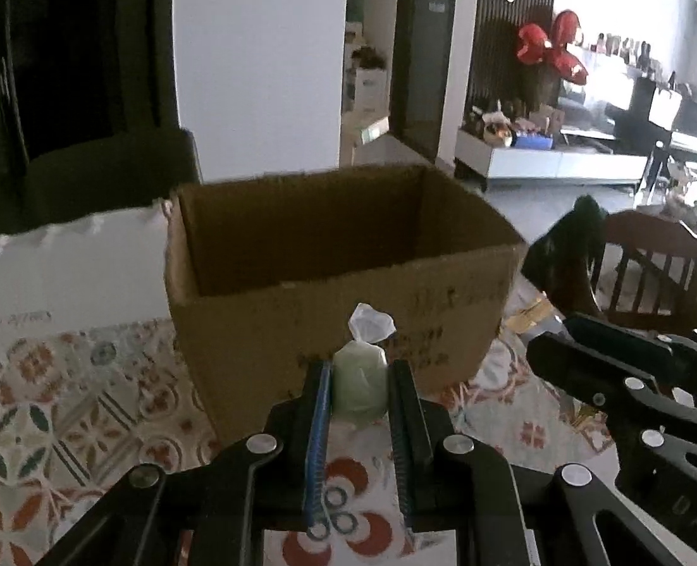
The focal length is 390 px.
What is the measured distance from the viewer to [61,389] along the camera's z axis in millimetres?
292

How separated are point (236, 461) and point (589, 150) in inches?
122.02

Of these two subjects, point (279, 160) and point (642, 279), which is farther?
point (279, 160)

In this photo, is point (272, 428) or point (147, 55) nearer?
point (272, 428)

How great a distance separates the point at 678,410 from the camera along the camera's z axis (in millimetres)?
83

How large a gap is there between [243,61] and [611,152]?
9.166 feet

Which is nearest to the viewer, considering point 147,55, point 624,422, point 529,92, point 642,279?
point 624,422

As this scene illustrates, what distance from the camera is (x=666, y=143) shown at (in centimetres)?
240.2

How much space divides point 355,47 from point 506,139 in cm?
208.6

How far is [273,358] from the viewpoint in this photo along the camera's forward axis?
8.81 inches

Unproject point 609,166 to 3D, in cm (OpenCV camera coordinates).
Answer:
(206.7, -91.5, 248.5)

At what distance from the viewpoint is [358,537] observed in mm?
223

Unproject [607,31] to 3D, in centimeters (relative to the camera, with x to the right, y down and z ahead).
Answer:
(206.0, -200.3, 209.9)

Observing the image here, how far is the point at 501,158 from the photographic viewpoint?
210.5cm

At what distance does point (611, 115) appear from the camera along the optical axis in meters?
2.605

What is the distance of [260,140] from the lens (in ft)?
4.310

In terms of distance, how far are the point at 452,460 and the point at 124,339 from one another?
37.7 cm
